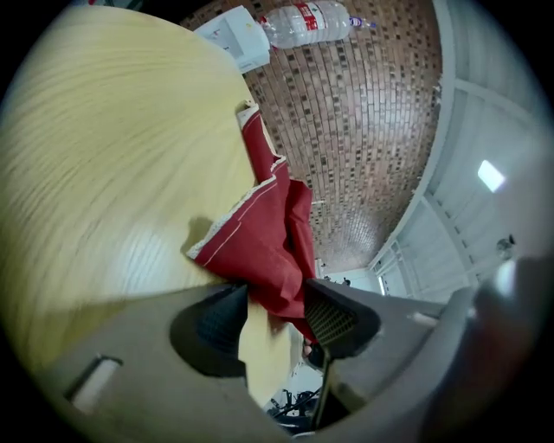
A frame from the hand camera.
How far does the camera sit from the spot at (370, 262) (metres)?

3.73 m.

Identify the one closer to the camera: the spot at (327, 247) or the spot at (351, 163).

The spot at (351, 163).

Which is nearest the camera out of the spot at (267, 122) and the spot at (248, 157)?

The spot at (248, 157).

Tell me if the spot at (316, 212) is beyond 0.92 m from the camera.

Yep.

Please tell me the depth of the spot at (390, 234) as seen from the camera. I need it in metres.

2.31 m.

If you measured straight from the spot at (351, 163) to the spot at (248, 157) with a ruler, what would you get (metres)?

1.37 m.

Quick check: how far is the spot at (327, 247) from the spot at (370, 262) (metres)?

2.46 m.

